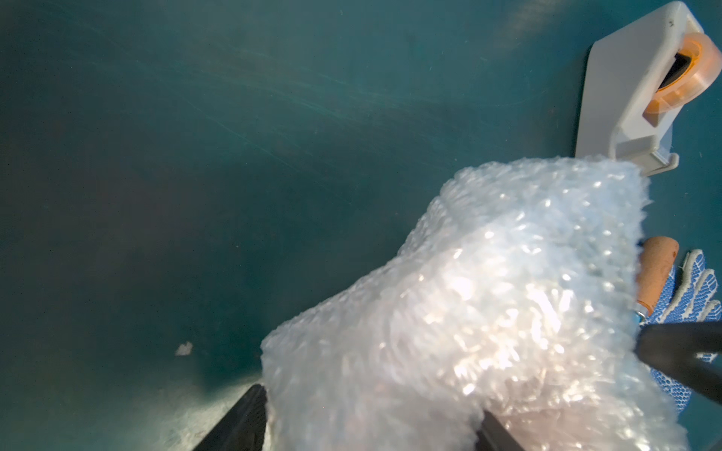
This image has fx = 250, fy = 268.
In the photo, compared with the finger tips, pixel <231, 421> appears lower.
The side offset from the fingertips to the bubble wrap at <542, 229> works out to 48 mm to the right.
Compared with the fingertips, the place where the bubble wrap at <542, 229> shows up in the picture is higher.
